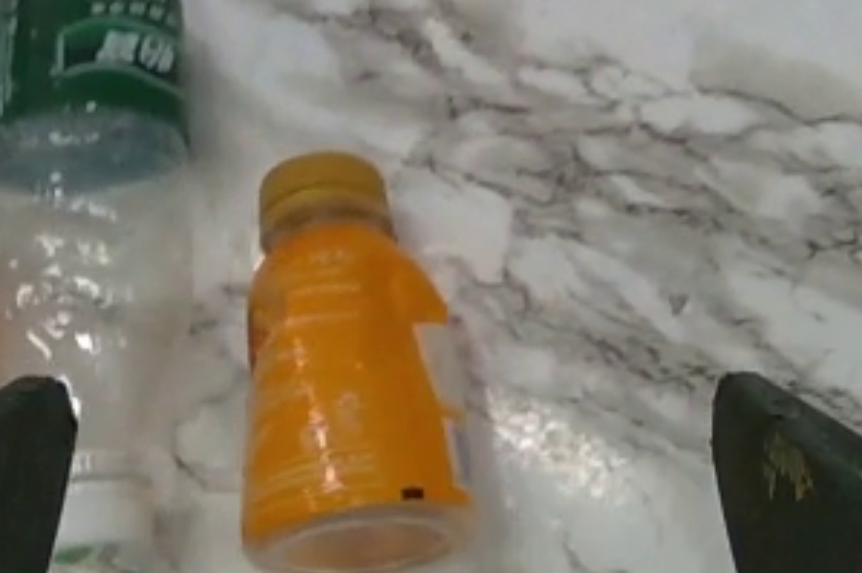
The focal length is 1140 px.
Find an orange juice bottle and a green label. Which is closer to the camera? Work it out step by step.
Orange juice bottle: pixel (356, 476), depth ≈ 27.6 cm
Green label: pixel (73, 44), depth ≈ 35.7 cm
Compare the depths: 27.6 < 35.7
Closer: orange juice bottle
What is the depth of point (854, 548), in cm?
9.9
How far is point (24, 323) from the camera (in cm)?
34.6
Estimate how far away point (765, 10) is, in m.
0.365
